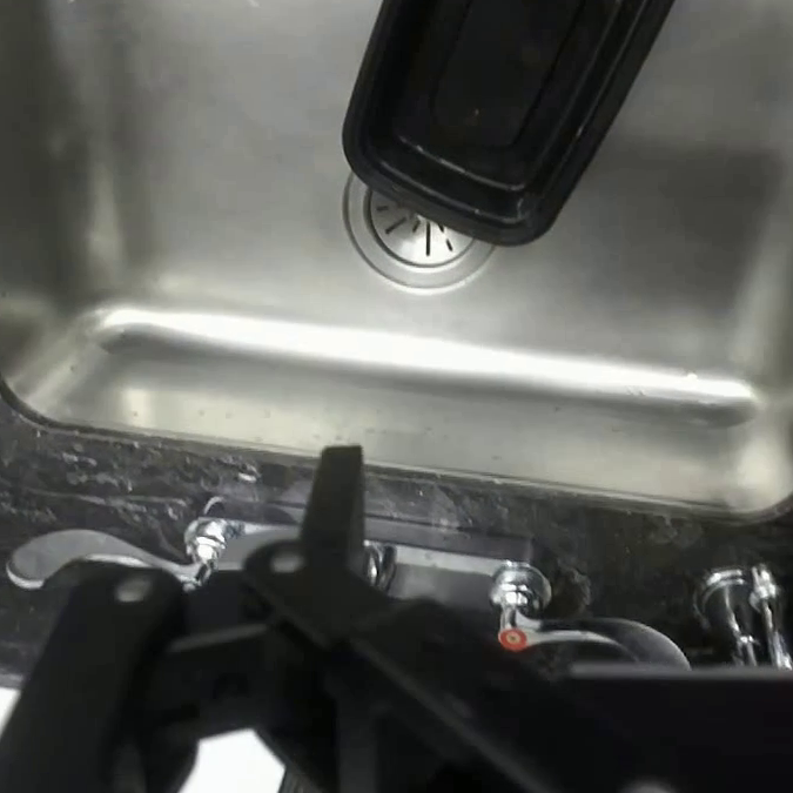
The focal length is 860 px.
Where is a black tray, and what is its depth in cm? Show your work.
Position in the image: (515, 33)
Opposite edges: (384, 0), (617, 111)
Size in pixels = √((617 − 384)² + (111 − 0)²) = 258 px
Real size ≈ 16.3 cm
Depth = focal length × real size / size in pixels = 860 × 16.3 / 258 = 54.3 cm
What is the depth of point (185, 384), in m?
0.654
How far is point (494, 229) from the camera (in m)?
0.582
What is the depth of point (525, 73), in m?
0.571
